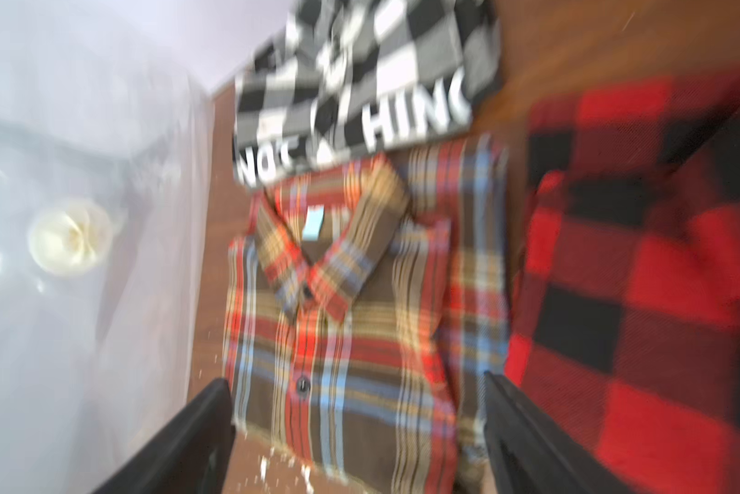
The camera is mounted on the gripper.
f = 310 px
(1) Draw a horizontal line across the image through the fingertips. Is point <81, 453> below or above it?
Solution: Point <81, 453> appears below the fingertips in the image.
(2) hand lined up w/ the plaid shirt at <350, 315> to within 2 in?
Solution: No.
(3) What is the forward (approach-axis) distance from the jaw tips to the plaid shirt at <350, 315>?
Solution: Moving straight along its axis, the tool tip reaches the level of the plaid shirt at <350, 315> after 0.145 m.
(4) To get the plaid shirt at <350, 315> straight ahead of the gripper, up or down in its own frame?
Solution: In gripper coordinates, the vertical direction toward the plaid shirt at <350, 315> is down.
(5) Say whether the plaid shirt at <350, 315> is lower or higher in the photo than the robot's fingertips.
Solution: In the photo, the plaid shirt at <350, 315> appears higher than the robot's fingertips.
